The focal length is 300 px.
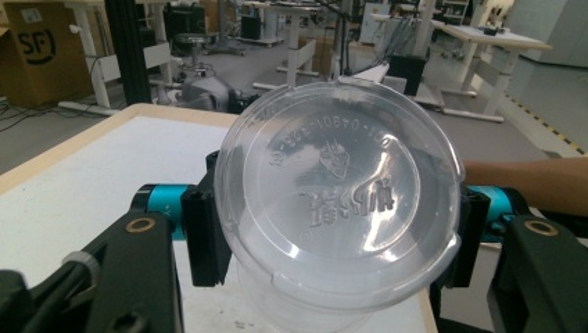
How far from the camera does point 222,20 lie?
4214 millimetres

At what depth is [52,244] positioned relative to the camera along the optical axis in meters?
0.314

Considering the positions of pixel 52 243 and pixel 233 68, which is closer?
pixel 52 243

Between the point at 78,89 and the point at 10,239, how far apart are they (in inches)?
99.17

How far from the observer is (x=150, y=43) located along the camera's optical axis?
2504mm

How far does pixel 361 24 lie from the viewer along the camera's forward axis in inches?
140.46

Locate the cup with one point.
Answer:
[340,208]

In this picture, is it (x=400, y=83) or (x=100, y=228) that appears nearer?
(x=100, y=228)

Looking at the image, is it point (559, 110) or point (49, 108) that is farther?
point (559, 110)

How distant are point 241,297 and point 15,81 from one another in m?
2.616

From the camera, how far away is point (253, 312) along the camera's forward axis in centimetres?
26.8

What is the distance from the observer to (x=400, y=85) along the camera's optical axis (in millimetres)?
2640

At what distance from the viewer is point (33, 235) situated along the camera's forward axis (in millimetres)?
323

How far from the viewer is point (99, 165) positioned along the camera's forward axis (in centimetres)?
44.4

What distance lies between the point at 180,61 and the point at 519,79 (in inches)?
166.94

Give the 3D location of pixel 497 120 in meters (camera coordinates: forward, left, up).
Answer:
(2.641, -1.793, 0.412)

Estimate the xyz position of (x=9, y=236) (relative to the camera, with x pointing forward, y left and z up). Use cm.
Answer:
(31.9, 30.4, -7.5)

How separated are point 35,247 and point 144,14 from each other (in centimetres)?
299.6
